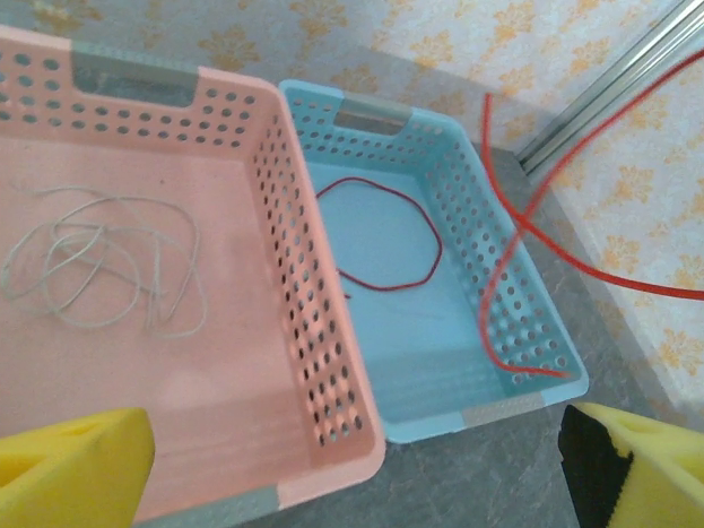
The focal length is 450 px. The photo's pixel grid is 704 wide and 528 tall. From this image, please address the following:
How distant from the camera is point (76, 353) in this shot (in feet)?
0.868

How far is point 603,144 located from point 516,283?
355mm

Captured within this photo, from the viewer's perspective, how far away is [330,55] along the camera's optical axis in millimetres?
468

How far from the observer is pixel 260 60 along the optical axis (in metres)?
0.450

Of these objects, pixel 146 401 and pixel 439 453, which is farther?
pixel 439 453

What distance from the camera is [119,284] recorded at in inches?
11.72

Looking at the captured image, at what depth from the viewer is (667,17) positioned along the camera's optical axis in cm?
53.6

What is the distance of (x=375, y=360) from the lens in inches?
14.39

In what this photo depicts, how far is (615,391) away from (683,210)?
242 millimetres

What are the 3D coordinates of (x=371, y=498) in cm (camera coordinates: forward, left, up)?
(30.8, -1.3, -16.3)

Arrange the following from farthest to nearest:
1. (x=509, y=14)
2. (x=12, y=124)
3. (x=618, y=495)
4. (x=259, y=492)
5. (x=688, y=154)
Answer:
(x=688, y=154)
(x=509, y=14)
(x=12, y=124)
(x=259, y=492)
(x=618, y=495)

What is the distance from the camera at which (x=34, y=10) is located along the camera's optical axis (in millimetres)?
356

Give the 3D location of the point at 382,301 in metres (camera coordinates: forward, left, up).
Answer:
(0.401, -0.027, -0.034)

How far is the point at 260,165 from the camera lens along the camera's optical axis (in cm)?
37.7

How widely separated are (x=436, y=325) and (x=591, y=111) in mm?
423

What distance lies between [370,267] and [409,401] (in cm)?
12.5

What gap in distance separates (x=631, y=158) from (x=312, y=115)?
0.457 meters

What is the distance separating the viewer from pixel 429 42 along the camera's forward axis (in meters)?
0.485

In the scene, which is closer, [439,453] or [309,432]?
[309,432]

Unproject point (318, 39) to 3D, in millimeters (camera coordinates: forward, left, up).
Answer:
(447, 34, 227)

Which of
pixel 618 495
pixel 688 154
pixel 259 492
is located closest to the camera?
pixel 618 495

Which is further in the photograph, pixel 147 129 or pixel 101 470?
pixel 147 129

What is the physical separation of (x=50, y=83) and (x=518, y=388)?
1.426ft
